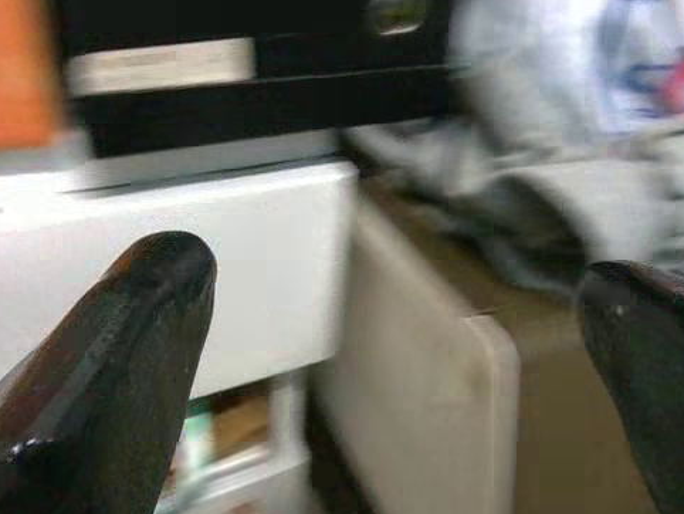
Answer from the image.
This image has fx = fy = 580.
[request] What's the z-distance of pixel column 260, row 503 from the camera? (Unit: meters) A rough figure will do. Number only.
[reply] 0.53
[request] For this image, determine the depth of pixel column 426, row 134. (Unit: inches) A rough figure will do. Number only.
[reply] 13
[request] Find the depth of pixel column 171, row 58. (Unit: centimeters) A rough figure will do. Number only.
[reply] 26
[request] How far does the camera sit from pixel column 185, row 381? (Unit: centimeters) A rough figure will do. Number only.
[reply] 9
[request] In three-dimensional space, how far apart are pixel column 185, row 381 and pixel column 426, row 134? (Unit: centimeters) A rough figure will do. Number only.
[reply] 28
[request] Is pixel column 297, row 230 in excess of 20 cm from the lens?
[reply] yes
